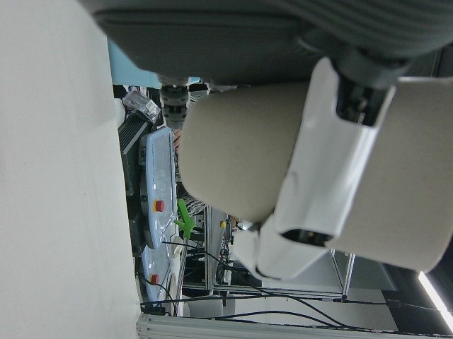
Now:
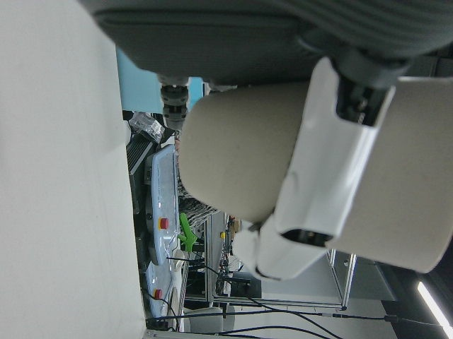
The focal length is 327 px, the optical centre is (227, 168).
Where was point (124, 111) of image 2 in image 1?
[115, 86]
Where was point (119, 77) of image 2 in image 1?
[109, 48]
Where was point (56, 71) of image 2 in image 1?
[35, 32]
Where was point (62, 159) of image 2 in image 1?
[44, 129]
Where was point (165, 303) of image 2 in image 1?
[163, 289]
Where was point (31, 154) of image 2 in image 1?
[6, 120]
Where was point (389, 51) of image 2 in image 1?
on the gripper
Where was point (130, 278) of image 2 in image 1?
[123, 261]
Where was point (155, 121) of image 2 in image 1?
[150, 101]
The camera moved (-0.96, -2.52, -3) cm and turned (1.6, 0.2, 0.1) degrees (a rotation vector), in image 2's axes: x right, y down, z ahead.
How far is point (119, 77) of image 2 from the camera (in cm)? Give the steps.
In image 1: (109, 48)
Lens distortion: small
With the camera's turn undone = (109, 48) rotated by (-1.6, -0.2, -0.1) degrees = (109, 58)
Parallax in y = 58 - 77 = -19 px
Pixels from centre = 58 - 168 = -110 px
Depth = (focal length * move down - pixels from centre * move ahead) / parallax = (327 * (-2.52) - (-110) * (-3)) / (-19) = (-824.04 - 330) / (-19) = -1154.04 / (-19) = 60.7 cm
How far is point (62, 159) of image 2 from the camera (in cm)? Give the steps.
In image 1: (44, 129)
Lens distortion: small
With the camera's turn undone = (44, 129) rotated by (-1.6, -0.2, -0.1) degrees = (43, 138)
Parallax in y = 138 - 159 = -21 px
Pixels from centre = 138 - 168 = -30 px
Depth = (focal length * move down - pixels from centre * move ahead) / parallax = (327 * (-2.52) - (-30) * (-3)) / (-21) = (-824.04 - 90) / (-21) = -914.04 / (-21) = 43.5 cm
